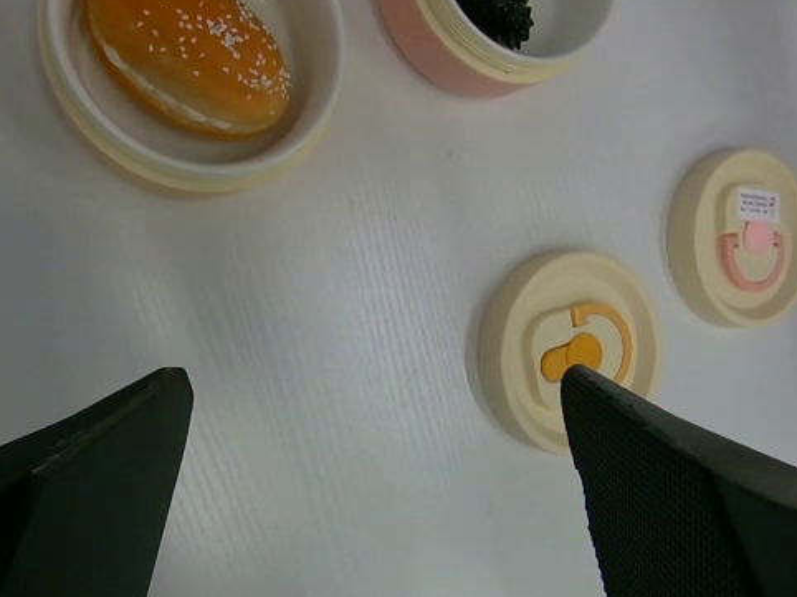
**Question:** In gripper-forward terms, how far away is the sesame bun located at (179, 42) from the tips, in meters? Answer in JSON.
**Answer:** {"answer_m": 0.136}

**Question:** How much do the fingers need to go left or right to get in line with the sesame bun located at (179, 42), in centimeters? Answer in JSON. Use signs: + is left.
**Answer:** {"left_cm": 6.9}

